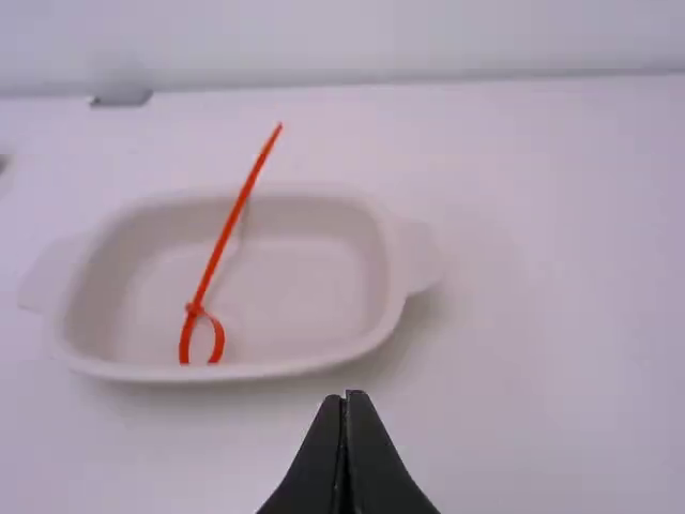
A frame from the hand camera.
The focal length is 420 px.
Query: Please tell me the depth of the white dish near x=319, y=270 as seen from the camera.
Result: Looks like 29.2 centimetres.
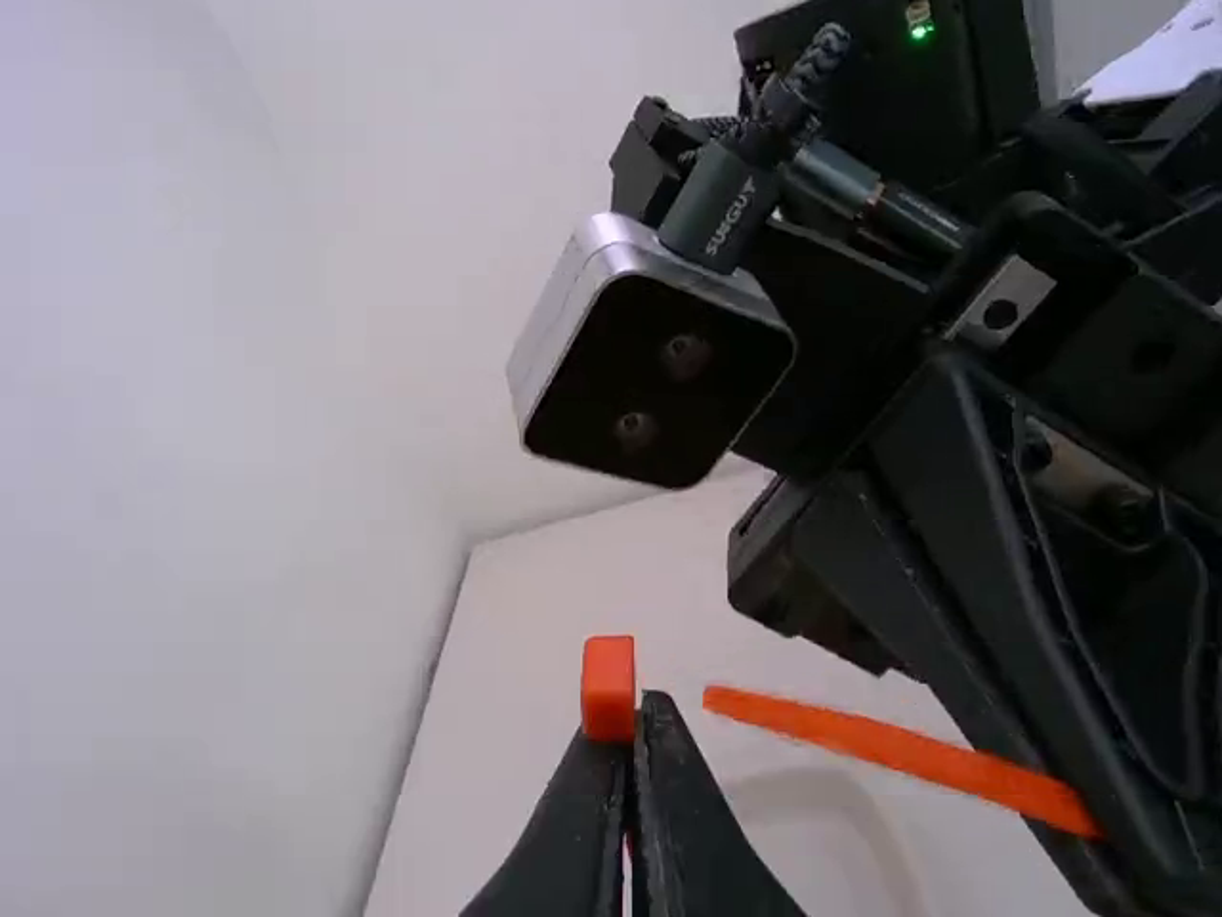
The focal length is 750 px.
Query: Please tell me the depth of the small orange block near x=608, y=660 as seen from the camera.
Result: Looks like 7.9 centimetres.
